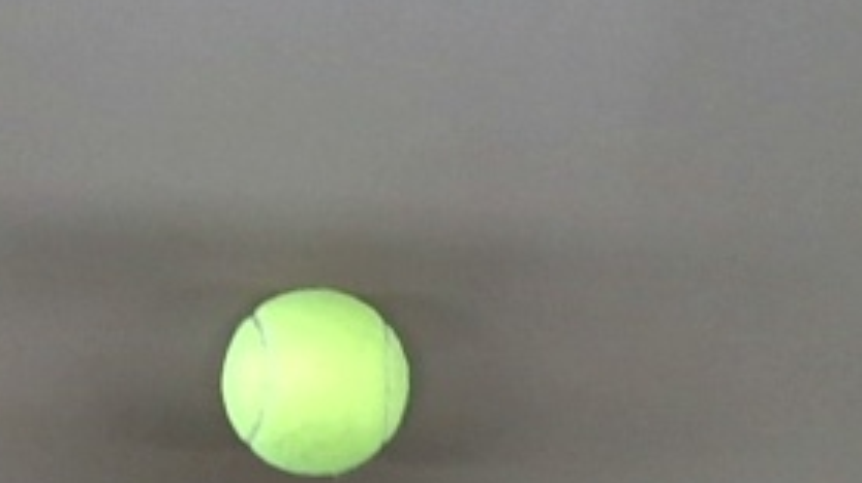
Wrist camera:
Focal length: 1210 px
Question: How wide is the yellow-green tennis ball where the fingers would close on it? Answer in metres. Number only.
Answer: 0.065

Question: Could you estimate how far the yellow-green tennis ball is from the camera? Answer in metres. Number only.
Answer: 0.411

